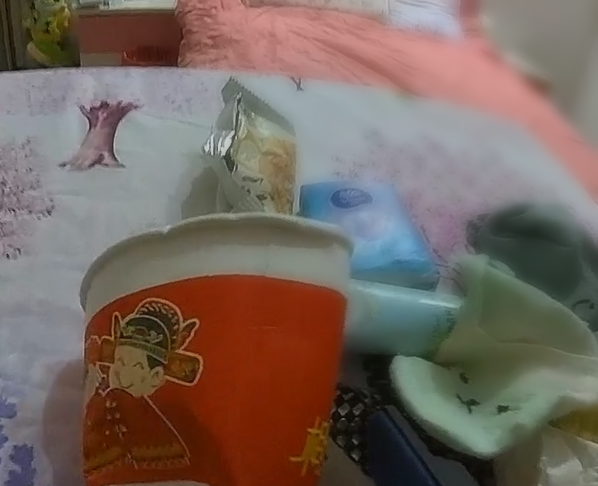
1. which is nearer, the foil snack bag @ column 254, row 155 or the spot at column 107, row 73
That would be the foil snack bag @ column 254, row 155.
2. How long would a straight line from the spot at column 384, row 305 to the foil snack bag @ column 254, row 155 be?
Roughly 0.112 m.
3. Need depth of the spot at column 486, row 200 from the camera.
0.318 m.
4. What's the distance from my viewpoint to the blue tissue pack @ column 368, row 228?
It's about 0.212 m away.
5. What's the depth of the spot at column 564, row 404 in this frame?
Depth: 0.123 m.
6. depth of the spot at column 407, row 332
I'd say 0.169 m.
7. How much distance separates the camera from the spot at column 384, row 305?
It's 0.172 m away.
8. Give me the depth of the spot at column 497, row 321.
0.152 m from the camera.
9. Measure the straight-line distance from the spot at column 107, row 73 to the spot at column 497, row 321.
I'd say 0.359 m.
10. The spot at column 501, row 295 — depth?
The spot at column 501, row 295 sits about 0.153 m away.
